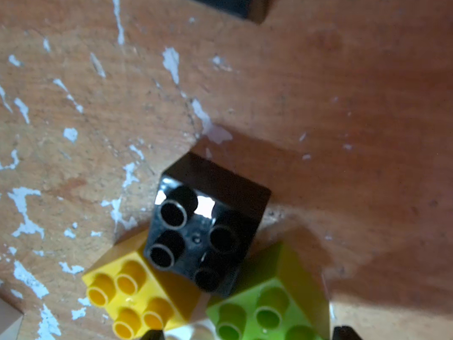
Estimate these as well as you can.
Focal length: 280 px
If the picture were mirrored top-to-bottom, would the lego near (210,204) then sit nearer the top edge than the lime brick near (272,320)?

no

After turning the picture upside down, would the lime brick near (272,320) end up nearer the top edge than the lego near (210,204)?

yes

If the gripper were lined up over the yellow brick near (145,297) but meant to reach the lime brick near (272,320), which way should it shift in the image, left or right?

right

